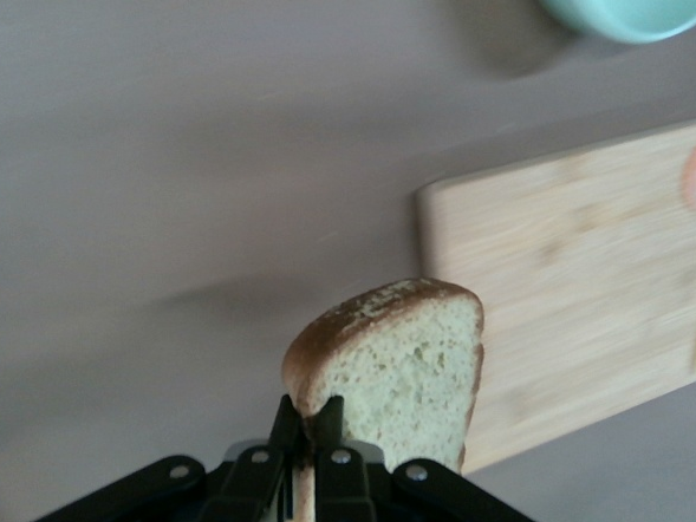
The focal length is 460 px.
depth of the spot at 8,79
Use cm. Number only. 20.0
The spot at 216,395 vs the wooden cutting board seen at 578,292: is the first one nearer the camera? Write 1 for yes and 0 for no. 1
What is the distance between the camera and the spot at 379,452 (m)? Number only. 0.128
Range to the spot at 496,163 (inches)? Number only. 11.3
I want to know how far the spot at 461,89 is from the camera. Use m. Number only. 0.264
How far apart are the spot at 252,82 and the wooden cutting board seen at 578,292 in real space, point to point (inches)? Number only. 10.3
